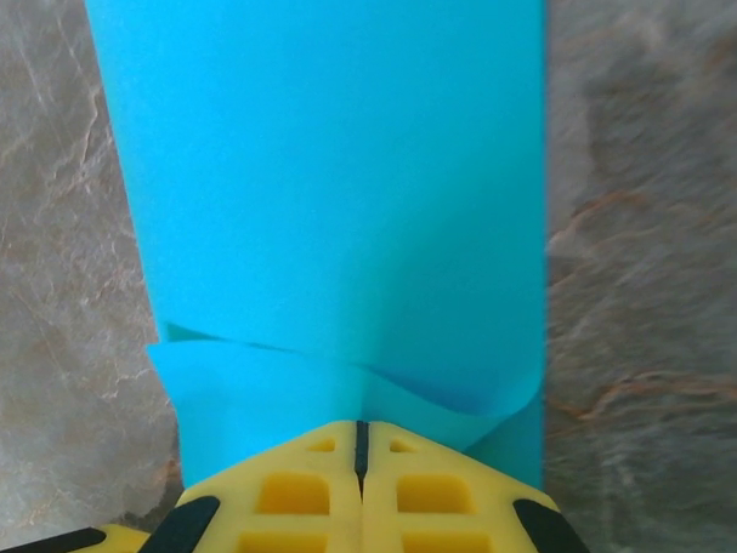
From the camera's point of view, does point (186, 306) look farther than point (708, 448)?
Yes

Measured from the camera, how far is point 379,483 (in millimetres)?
68

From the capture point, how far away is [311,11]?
0.08 meters

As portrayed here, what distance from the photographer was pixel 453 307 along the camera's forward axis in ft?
0.25

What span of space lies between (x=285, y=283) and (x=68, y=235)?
0.282ft

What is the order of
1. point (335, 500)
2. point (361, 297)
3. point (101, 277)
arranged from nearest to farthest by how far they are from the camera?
point (335, 500) < point (361, 297) < point (101, 277)

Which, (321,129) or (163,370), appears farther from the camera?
(163,370)

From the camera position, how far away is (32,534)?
223 mm

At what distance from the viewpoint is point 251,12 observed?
81mm

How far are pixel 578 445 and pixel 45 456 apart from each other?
0.673 feet

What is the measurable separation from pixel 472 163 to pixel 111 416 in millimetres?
143

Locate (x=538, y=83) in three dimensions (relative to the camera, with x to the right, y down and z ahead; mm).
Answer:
(23, -26, 64)

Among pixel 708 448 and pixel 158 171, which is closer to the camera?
pixel 708 448

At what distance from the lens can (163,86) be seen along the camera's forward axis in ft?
0.32

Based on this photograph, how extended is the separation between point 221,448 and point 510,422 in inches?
2.91

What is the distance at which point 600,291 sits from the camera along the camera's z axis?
0.07 m

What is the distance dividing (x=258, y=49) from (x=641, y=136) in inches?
2.48

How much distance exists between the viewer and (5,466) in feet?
0.72

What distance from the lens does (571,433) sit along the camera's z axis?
0.07 m

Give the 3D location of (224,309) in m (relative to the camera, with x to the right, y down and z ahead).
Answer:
(-0.032, 0.007, 0.104)

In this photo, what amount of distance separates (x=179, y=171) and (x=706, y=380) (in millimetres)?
100

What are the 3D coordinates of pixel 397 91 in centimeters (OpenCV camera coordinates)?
(0.4, -2.8, 7.2)

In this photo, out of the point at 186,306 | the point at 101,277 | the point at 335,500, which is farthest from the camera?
the point at 101,277
